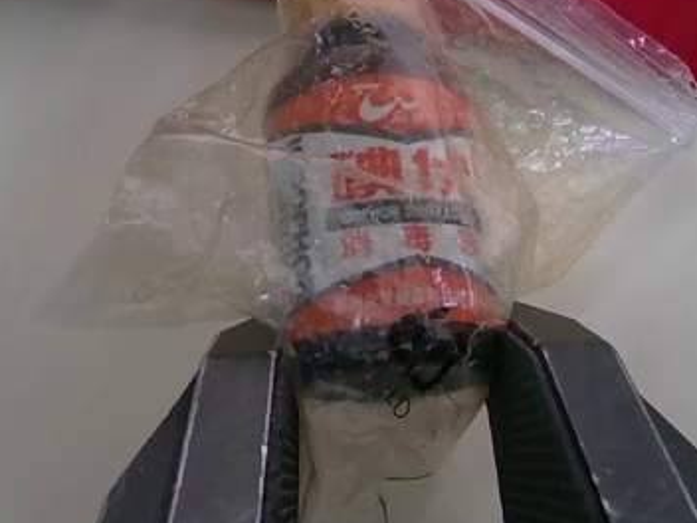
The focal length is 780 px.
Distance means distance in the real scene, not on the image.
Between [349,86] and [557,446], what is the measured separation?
50 mm

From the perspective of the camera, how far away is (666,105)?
124mm

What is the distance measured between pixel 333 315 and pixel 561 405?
25mm

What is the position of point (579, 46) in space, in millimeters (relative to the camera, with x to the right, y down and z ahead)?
(35, -33, 121)

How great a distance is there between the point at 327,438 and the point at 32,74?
10.9 centimetres

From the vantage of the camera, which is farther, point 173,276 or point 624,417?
point 173,276

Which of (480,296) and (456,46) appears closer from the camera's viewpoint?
(480,296)

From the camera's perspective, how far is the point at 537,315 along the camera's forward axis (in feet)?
0.293

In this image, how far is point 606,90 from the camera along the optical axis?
12.0cm

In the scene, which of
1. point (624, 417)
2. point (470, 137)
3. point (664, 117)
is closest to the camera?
point (624, 417)

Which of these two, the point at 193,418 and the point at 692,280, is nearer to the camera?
the point at 193,418

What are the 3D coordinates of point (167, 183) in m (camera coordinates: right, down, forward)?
(-0.025, -0.011, 0.103)

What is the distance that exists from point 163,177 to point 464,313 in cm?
4.6

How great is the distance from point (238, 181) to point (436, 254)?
2.8 centimetres

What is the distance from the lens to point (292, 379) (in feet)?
0.262

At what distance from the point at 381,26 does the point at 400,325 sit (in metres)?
0.043

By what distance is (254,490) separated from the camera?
0.206 ft

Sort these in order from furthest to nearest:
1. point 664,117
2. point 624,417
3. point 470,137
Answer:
point 664,117 → point 470,137 → point 624,417

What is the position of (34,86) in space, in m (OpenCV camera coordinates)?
(-0.064, -0.036, 0.153)

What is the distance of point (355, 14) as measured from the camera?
0.336ft

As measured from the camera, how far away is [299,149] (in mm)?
92

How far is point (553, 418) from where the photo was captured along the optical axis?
7.0cm

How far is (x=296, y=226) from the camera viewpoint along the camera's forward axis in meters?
0.088
